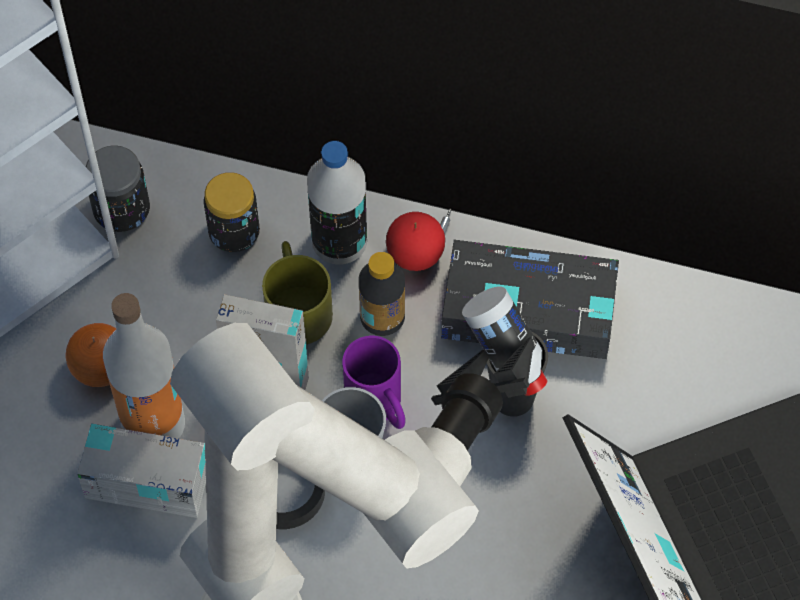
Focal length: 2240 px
The distance between the camera and the bottle at 382,295 comes out to 8.7 ft.
Pixel 62,112 is at a depth of 8.2 ft.
Comparing pixel 239,538 and the mug at 376,373, the smaller distance from the camera belongs to pixel 239,538.
Out of pixel 349,238 and pixel 426,550, the one further from the camera is pixel 349,238.
